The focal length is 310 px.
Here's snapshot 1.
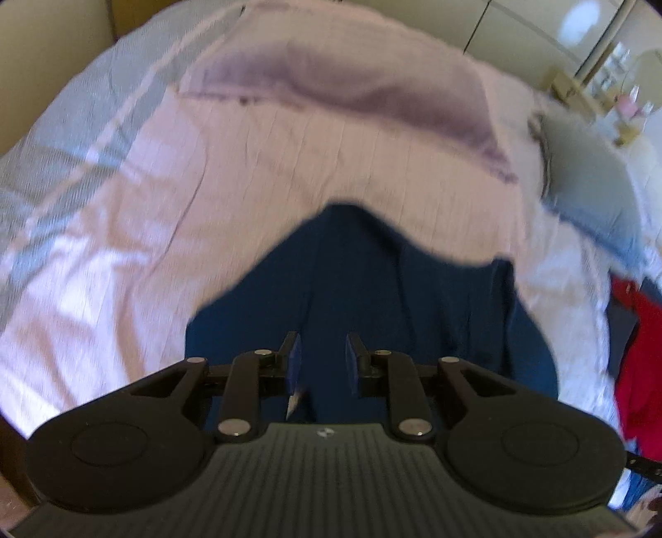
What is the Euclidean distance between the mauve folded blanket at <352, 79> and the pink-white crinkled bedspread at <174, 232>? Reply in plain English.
I'd say 43.5 centimetres.
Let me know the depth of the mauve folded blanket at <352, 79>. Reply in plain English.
It's roughly 53.0 centimetres from the lens.
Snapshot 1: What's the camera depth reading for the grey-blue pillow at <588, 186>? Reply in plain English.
Roughly 57.3 centimetres.
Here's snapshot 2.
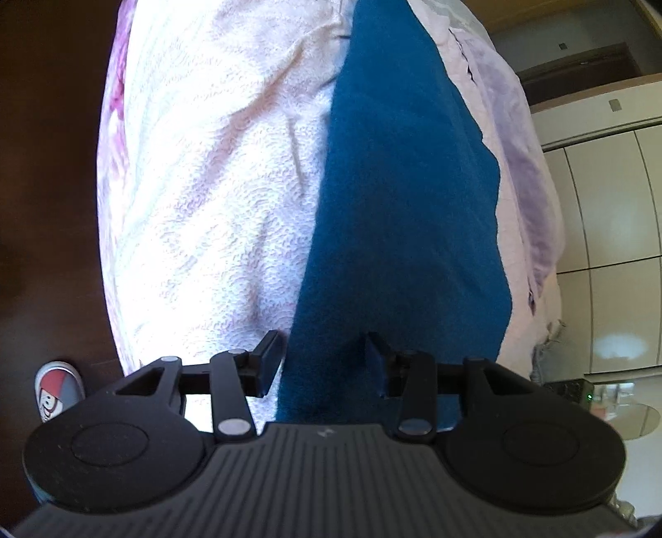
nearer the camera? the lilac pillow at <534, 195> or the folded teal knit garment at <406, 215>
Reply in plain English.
The folded teal knit garment is closer to the camera.
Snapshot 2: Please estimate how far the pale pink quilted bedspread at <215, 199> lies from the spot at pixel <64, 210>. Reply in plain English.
About 61.3 centimetres, straight-line.
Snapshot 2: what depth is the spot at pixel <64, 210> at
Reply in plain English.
About 48.5 centimetres from the camera.
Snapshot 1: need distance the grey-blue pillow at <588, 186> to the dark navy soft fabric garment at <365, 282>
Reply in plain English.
Roughly 68.0 centimetres.
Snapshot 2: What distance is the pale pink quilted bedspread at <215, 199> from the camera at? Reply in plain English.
Close to 15.6 centimetres.
